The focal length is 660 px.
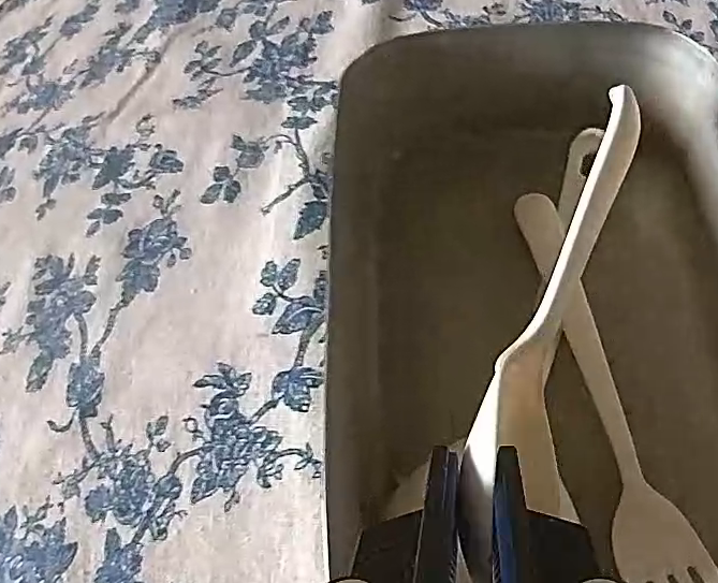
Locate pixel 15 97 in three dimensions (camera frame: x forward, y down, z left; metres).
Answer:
(0.330, -0.108, 0.200)

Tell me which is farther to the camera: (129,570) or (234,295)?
(234,295)

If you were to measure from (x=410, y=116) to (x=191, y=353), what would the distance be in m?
0.110

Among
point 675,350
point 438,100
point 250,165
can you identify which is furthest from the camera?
point 250,165

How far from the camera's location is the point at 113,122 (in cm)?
29.1

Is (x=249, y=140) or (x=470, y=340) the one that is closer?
(x=470, y=340)

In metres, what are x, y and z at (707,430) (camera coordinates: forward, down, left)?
(0.172, 0.041, -0.102)

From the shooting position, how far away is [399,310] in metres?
0.211

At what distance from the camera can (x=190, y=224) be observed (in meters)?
0.251

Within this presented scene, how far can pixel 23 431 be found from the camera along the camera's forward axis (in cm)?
21.9

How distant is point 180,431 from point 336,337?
0.077m

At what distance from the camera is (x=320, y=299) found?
22.1cm

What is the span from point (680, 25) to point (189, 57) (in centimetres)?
23.9

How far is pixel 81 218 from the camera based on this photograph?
266 millimetres

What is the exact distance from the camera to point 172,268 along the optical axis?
242mm

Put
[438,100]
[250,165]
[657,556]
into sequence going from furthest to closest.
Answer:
1. [250,165]
2. [438,100]
3. [657,556]

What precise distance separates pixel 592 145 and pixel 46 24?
345 mm

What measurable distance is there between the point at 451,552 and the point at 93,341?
0.183 metres

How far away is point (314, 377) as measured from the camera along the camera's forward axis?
0.207 metres

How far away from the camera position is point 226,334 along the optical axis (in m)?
0.222

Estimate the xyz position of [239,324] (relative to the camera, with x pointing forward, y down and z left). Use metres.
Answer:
(0.223, 0.011, 0.041)

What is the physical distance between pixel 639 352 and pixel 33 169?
10.89 inches
